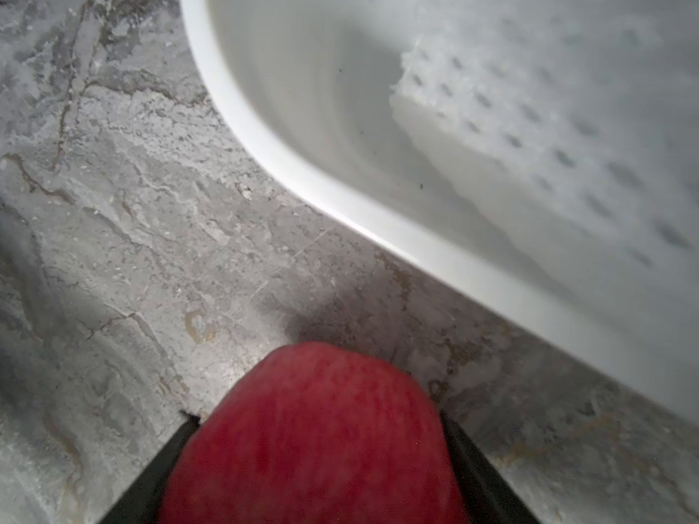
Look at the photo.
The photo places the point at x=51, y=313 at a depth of 0.144 m.
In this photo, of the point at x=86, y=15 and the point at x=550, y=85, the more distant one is the point at x=86, y=15.
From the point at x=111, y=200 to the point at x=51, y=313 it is 0.058 m.
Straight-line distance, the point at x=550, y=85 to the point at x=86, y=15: 0.180 m.
